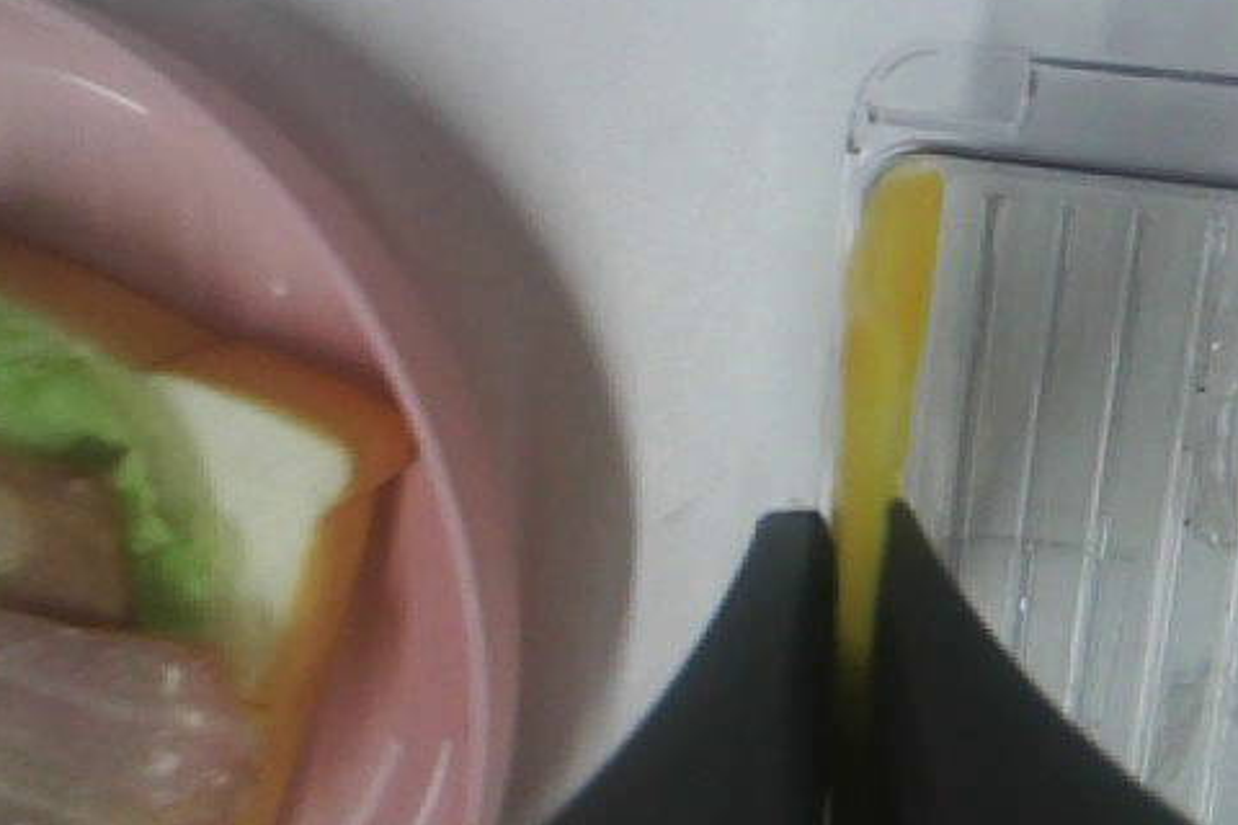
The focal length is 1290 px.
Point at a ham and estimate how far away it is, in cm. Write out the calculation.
Location: (52, 516)
Edge pixels: (59, 465), (59, 614)
Span in the image = 614 - 465 = 149 px
Physical span ≈ 2.4 cm
Distance = focal length × physical span / span in the image = 1290 × 2.4 / 149 = 20.8 cm
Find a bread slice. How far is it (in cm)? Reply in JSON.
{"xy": [292, 442], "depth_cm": 20.2}
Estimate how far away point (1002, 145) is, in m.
0.200
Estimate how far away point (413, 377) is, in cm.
18.7
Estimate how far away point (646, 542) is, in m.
0.221
